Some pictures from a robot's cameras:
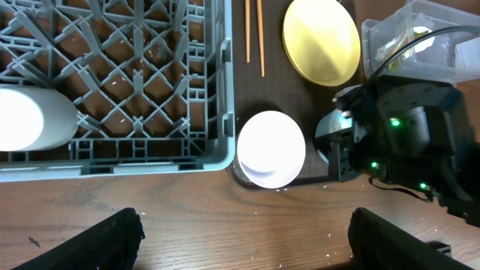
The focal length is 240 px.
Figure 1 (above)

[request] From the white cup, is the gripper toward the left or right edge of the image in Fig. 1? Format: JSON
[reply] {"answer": "right"}
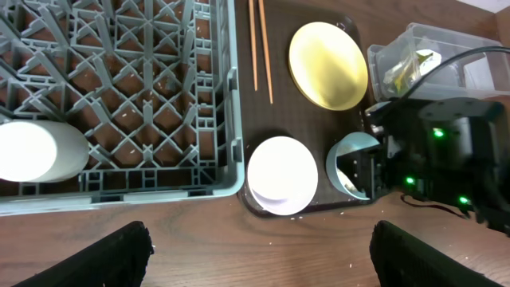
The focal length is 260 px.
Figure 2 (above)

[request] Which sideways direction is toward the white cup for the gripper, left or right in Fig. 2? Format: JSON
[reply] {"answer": "left"}
